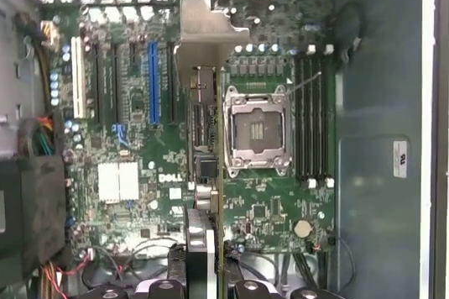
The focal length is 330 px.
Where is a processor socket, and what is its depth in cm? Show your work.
Position in the image: (257, 118)
Opposite edges: (256, 94), (258, 168)
Size in the image = √((258 - 256)² + (168 - 94)²) = 74 px
Actual size ≈ 8.3 cm
Depth = focal length × actual size / size in the image = 330 × 8.3 / 74 = 37.0 cm
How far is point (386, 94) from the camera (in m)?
0.285
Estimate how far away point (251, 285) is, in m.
0.109
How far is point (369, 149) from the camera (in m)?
0.316
